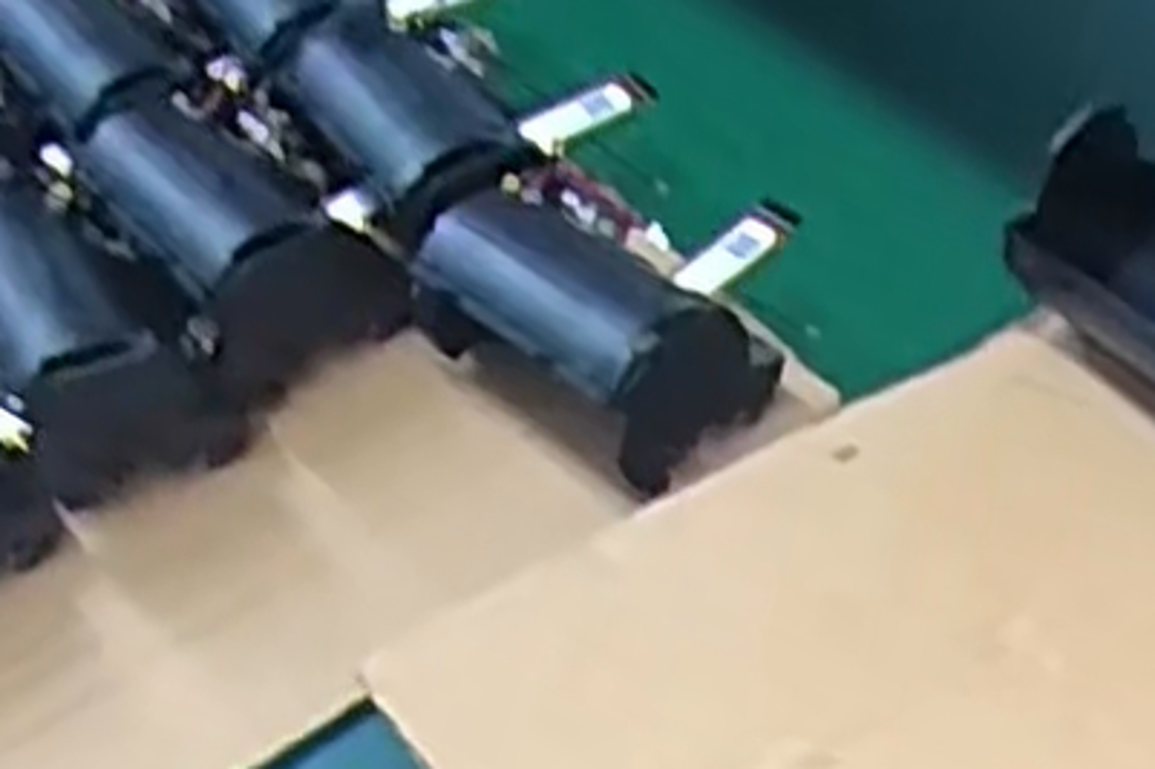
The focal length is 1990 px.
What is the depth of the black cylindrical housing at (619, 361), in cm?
41.9
